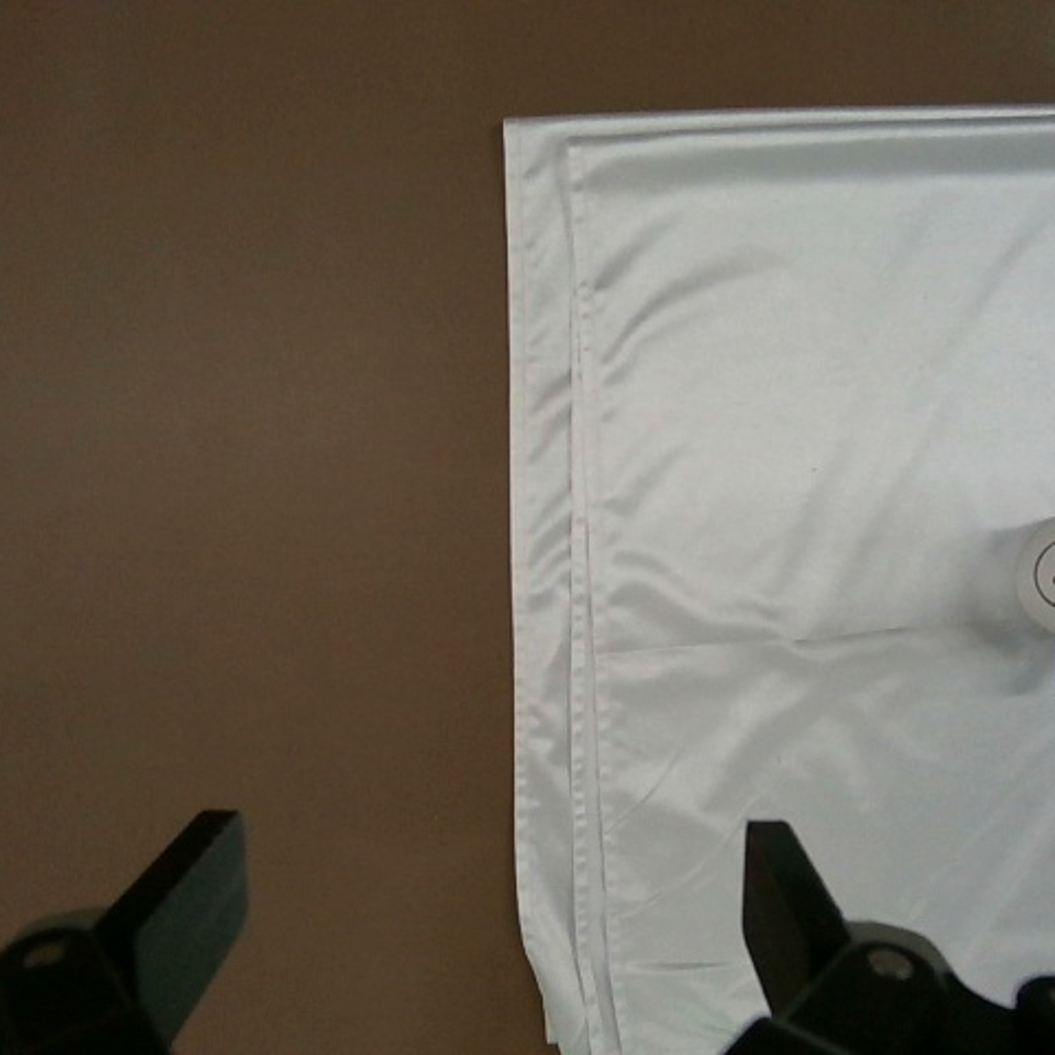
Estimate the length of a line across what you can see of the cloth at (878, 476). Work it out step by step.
Actual size ≈ 58.1 cm
Edge pixels: (875, 113), (882, 920)
Size in the image = √((882 − 875)² + (920 − 113)²) = 807 px
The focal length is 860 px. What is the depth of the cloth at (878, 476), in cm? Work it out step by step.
Depth = focal length × actual size / size in the image = 860 × 58.1 / 807 = 61.9 cm
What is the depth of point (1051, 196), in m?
0.581
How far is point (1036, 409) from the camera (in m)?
0.597
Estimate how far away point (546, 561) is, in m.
0.609
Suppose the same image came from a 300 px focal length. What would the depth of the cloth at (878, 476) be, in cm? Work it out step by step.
Depth = focal length × actual size / size in the image = 300 × 58.1 / 807 = 21.6 cm
